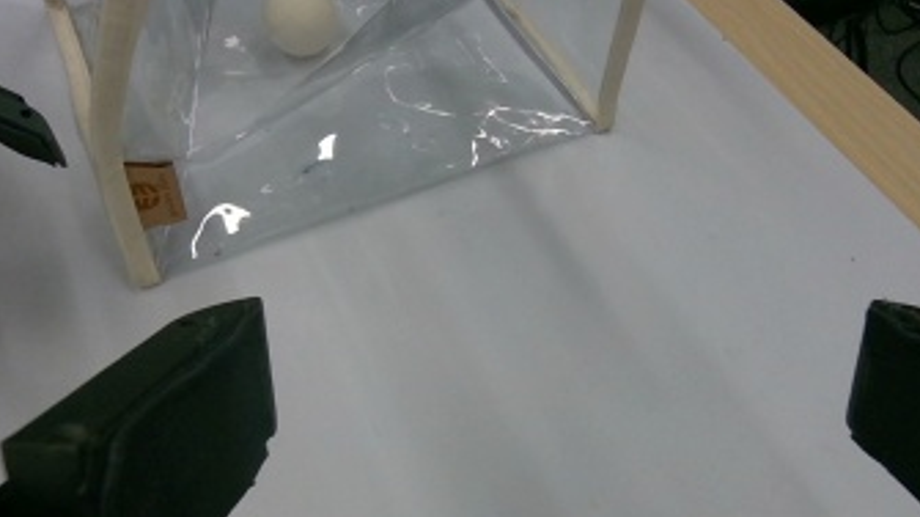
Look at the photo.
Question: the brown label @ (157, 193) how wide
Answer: Approximately 1.8 centimeters.

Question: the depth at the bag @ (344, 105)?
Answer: Approximately 32.8 centimeters.

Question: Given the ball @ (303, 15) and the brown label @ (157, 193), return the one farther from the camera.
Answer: The ball.

